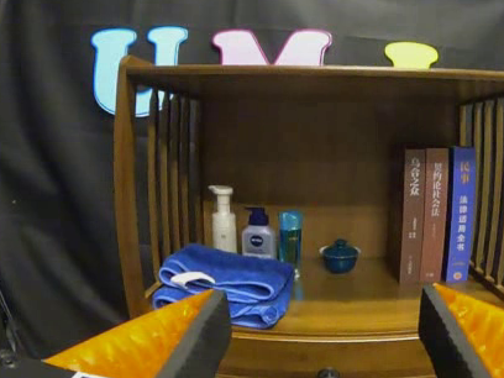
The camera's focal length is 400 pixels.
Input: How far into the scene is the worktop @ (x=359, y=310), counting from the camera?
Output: 56.5 centimetres
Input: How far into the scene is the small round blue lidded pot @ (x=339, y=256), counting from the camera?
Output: 70.9 centimetres
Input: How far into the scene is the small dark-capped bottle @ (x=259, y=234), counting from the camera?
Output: 73.3 centimetres
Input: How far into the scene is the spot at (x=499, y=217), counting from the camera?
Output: 56.7 centimetres
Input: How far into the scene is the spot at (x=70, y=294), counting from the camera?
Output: 127.6 centimetres
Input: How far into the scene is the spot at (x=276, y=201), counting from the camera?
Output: 82.6 centimetres
